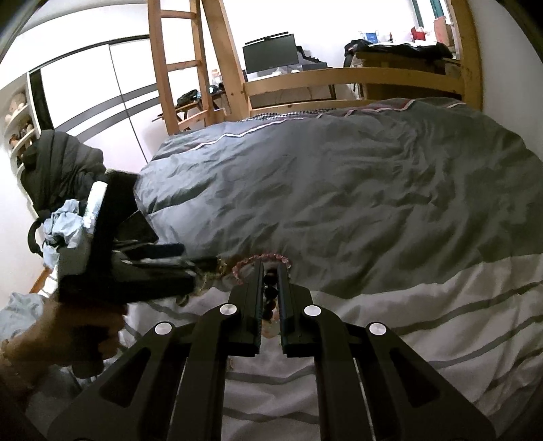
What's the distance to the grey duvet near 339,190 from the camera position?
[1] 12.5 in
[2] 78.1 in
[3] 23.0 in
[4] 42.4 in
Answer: [1] 12.5 in
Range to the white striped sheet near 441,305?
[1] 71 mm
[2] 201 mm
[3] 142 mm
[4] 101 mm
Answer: [3] 142 mm
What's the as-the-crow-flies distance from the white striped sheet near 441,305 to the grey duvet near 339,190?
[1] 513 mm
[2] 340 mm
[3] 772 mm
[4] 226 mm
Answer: [4] 226 mm
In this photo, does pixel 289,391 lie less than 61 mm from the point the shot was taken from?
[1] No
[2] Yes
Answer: [1] No
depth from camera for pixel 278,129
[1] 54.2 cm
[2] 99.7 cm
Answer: [1] 54.2 cm
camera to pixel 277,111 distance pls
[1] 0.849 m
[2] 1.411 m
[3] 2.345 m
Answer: [1] 0.849 m
